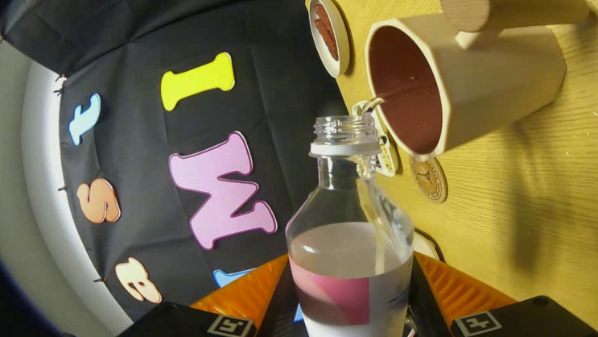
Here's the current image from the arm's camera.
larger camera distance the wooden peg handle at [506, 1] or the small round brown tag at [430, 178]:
the small round brown tag
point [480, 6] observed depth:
5 cm
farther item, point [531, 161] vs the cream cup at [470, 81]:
point [531, 161]
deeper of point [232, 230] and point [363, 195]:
point [232, 230]
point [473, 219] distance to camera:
27 cm
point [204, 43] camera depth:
83 cm
